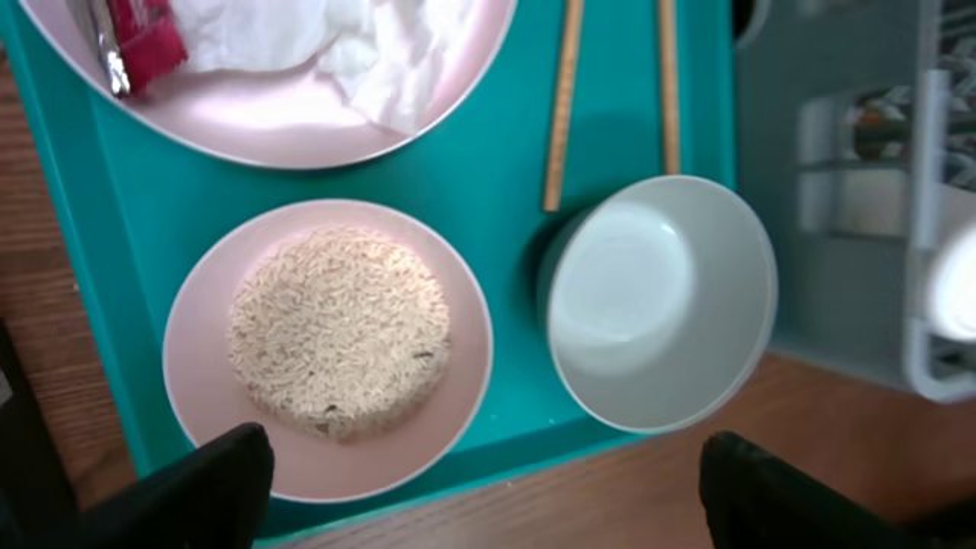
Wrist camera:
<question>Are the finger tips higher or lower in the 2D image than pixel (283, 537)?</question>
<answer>In the 2D image, the finger tips appear higher than pixel (283, 537).</answer>
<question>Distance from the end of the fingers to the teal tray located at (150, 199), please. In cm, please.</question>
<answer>Close to 19.1 centimeters.</answer>
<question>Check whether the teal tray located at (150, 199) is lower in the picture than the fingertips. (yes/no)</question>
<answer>No.</answer>
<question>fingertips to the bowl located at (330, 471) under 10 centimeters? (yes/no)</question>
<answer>No.</answer>
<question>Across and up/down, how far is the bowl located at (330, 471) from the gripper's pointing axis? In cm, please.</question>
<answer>You'd move 6.8 centimeters left and 9.8 centimeters down.</answer>
